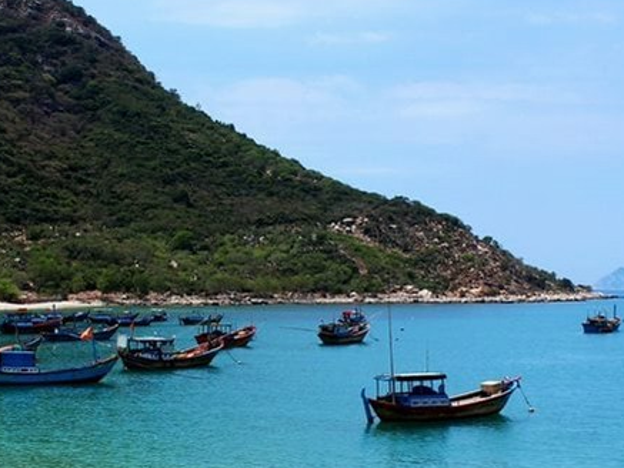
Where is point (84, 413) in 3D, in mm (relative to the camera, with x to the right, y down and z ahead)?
(-7928, 6284, 37717)

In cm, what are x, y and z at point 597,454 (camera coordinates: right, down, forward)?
(783, 605, 2898)

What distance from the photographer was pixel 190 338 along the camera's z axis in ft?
250

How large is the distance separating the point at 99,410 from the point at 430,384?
1197 centimetres

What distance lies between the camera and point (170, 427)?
34118mm

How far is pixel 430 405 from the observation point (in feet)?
110

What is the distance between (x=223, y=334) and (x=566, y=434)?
3562cm

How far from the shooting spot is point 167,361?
52.7m

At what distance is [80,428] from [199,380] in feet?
52.6

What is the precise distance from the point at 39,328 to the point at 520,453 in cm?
5002

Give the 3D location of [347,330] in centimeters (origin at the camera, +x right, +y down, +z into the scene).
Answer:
(246, 664, 7364)

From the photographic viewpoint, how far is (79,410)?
126 feet

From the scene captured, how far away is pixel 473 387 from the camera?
4721 cm

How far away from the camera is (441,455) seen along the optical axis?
28877 millimetres

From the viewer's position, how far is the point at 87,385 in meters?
46.0

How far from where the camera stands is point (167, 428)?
33.8 metres

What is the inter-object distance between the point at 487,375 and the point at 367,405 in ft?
65.5
